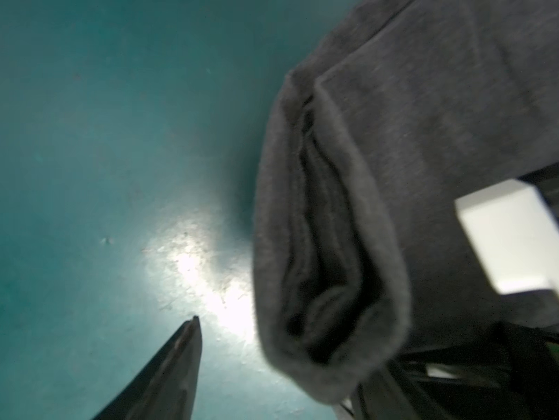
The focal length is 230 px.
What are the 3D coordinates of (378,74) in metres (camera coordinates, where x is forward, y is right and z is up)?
(0.113, 0.048, 0.061)

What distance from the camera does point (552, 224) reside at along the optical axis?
7.0 centimetres

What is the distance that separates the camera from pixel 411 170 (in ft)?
0.392

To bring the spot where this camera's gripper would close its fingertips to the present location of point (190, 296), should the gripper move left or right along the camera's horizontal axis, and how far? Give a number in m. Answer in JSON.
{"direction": "left", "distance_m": 0.049}

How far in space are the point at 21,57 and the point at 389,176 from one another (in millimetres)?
185

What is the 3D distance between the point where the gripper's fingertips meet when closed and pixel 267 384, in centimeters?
7.2

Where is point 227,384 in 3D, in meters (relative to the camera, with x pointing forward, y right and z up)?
(0.144, -0.031, -0.099)

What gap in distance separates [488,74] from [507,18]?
2.4 centimetres

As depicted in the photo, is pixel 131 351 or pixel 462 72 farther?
pixel 131 351

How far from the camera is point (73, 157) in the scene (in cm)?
11.6

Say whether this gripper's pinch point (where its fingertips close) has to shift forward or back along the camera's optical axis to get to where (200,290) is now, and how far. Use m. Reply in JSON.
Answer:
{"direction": "forward", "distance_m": 0.037}

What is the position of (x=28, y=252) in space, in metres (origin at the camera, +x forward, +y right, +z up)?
(0.123, -0.134, -0.021)

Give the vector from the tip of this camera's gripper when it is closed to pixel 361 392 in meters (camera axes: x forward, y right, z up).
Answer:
(-0.015, 0.030, -0.009)

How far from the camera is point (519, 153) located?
118mm

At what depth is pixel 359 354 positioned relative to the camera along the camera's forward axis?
83 mm

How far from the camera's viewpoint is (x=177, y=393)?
0.076 meters

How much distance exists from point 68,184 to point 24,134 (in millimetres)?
29

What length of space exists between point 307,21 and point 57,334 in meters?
0.208

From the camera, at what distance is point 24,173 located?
116 mm

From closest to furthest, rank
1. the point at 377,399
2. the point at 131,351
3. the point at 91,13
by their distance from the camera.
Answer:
1. the point at 377,399
2. the point at 91,13
3. the point at 131,351

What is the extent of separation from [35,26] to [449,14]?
0.638 ft

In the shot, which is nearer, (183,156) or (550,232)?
(550,232)

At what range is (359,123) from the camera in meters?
0.116

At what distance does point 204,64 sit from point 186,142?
0.037 metres

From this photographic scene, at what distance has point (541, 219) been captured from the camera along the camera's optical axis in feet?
0.231

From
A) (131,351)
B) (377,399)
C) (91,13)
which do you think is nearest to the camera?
(377,399)
